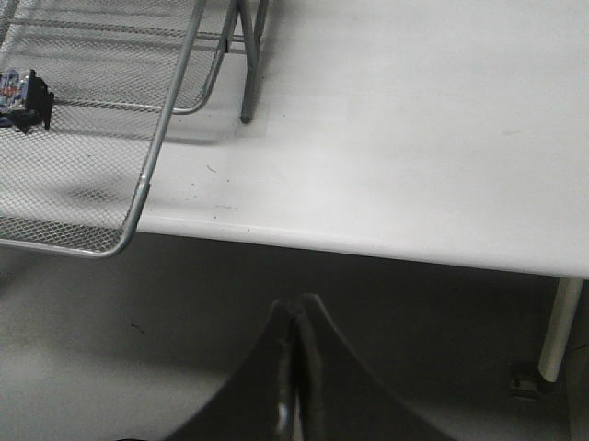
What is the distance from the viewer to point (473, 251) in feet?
1.202

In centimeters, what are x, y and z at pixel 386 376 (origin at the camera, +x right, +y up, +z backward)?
(21.1, -37.2, -101.7)

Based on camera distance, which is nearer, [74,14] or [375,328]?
[74,14]

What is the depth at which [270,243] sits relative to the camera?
38.7 cm

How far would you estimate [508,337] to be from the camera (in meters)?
1.014

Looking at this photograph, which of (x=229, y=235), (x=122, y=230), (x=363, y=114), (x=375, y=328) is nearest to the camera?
(x=122, y=230)

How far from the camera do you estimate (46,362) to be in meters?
1.126

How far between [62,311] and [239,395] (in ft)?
4.185

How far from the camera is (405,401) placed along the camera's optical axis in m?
0.992

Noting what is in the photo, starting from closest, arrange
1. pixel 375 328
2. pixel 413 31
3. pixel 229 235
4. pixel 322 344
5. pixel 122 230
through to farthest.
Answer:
pixel 322 344, pixel 122 230, pixel 229 235, pixel 413 31, pixel 375 328

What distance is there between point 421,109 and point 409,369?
75.2 centimetres

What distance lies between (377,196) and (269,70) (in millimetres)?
176

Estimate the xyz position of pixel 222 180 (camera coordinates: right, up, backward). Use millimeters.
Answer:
(-63, 27, -409)

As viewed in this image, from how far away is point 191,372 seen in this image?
3.535 feet

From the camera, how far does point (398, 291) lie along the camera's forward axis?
1.082m

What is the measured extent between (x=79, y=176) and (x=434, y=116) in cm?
33.4

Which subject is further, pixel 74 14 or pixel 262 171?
pixel 74 14

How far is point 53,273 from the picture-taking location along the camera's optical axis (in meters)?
1.231

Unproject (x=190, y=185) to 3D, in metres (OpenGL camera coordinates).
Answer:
(-0.092, 0.022, -0.409)

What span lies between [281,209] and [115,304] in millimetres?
928

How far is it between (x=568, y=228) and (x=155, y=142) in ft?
1.069

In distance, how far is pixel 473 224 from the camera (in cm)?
37.6
